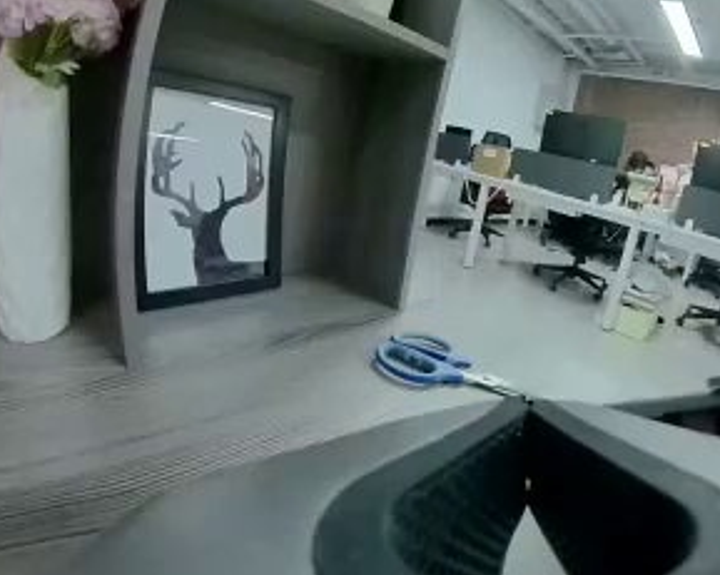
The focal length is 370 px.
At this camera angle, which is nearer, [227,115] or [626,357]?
[227,115]

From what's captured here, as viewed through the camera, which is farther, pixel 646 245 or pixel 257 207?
pixel 646 245

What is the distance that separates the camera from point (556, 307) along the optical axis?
89.78 inches

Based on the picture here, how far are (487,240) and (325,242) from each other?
3.453 meters

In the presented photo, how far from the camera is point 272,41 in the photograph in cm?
35.1

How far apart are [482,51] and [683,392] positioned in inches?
145.87

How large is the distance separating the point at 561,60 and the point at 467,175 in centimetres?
299.6

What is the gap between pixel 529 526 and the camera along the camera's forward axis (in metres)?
0.175

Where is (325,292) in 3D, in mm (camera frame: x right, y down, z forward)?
(-39, 6, 444)

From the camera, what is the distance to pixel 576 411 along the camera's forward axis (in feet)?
0.288

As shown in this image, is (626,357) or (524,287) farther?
(524,287)

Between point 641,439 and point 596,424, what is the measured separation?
12 mm

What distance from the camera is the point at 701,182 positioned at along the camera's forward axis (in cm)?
139.3

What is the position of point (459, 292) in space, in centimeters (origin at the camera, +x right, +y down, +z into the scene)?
(62.6, 4.2, 240.0)

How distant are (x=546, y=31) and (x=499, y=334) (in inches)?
145.94

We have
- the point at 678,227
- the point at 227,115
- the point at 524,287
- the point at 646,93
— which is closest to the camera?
the point at 227,115

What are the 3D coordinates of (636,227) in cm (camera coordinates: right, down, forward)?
(152.3, -30.1, 170.0)

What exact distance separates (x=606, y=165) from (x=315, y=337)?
7.464ft

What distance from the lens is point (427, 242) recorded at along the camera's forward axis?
3.452 meters

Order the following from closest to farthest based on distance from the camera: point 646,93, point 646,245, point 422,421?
point 422,421 < point 646,245 < point 646,93

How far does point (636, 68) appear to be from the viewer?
128.09 inches

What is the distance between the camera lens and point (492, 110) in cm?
373.4

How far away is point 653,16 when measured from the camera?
228.6cm
